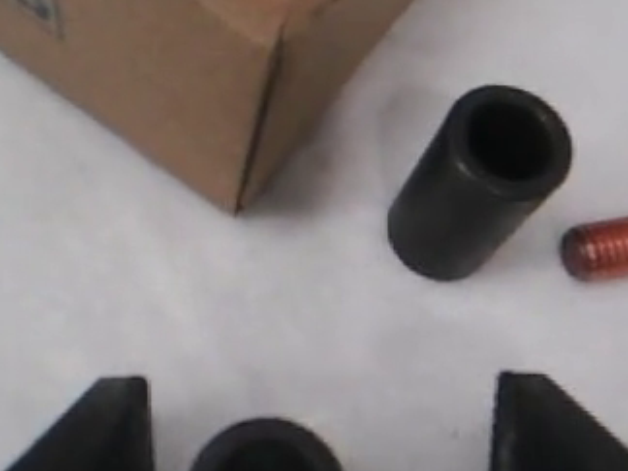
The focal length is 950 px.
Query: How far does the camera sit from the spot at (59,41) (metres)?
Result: That's 0.136 metres.
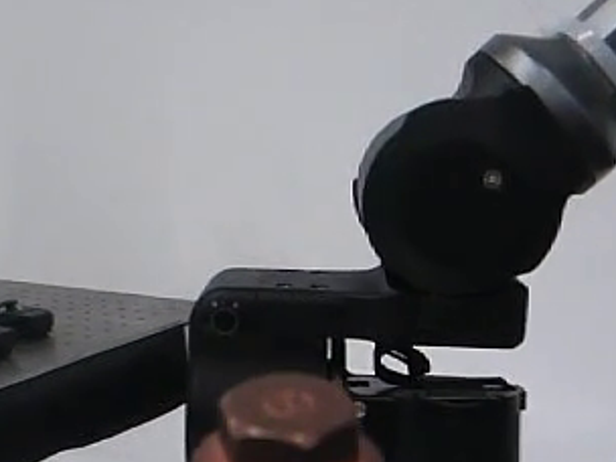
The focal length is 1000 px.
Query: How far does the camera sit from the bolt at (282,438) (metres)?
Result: That's 0.093 metres.
